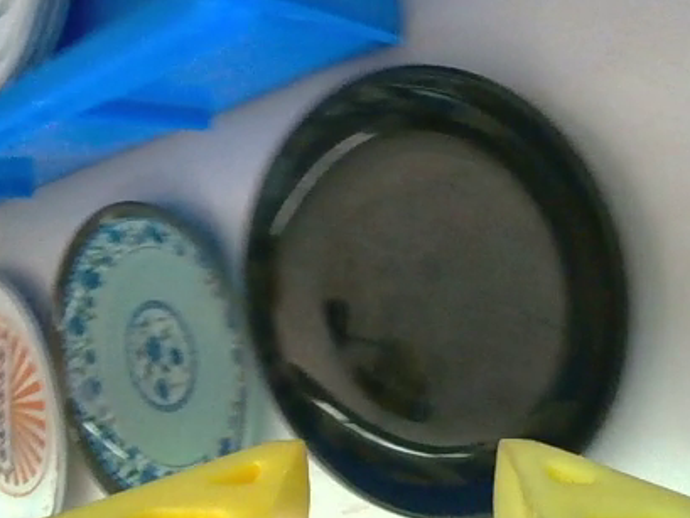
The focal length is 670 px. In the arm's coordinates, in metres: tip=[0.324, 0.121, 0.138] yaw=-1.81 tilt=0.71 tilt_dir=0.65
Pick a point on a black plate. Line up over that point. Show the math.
Black plate: pixel (439, 287)
Going straight down, the gripper lands at: (618, 345)
Error right in the picture ≈ -0.062 m
Error up in the picture ≈ 0.011 m
Picture right, in the arm's axes = (cos(yaw), sin(yaw)) = (cos(-1.81), sin(-1.81)) = (-0.237, -0.972)
Picture up, in the arm's axes = (-sin(yaw), cos(yaw)) = (0.972, -0.237)
Move = error right * picture right + error up * picture up = -0.062 * (-0.237, -0.972) + 0.011 * (0.972, -0.237) = (0.025, 0.058) m
Target = tip + move = (0.324, 0.121) + (0.025, 0.058) = (0.349, 0.179) m
Length of the move = sqrt(0.025^2 + 0.058^2) = 0.063 m
Already lined up (within 0.02 m)? 0.063 >= 0.02, so no
